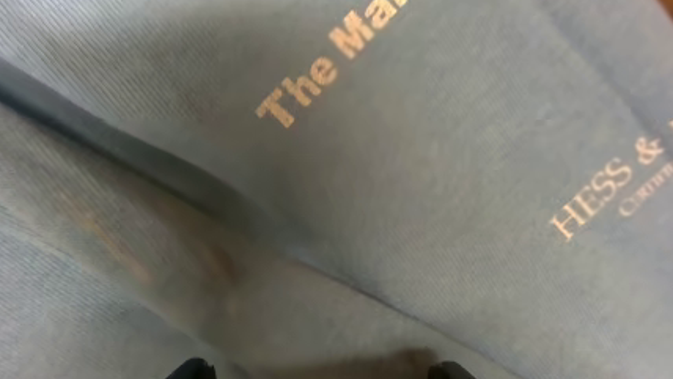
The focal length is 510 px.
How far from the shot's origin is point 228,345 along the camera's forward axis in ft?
0.35

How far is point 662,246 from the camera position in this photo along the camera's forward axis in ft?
0.41

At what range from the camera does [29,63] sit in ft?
0.31

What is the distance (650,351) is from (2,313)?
0.15 metres

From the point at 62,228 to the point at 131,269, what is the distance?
0.01 metres

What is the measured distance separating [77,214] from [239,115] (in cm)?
3.7

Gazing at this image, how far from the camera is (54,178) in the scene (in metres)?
0.10

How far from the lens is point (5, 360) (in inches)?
4.01

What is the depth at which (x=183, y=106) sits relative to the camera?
9.9 centimetres

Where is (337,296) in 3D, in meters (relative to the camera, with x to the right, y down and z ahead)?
(0.000, 0.023, 0.111)

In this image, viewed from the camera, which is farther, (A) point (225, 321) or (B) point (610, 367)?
(B) point (610, 367)

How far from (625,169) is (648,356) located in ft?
0.16

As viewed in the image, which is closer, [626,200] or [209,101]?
[209,101]

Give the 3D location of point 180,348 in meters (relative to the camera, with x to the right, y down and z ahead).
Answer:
(-0.034, 0.034, 0.108)

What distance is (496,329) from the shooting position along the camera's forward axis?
0.390 feet

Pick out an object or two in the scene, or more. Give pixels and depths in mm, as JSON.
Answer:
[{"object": "cloth", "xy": [340, 156], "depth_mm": 106}]

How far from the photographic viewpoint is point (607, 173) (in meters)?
0.12
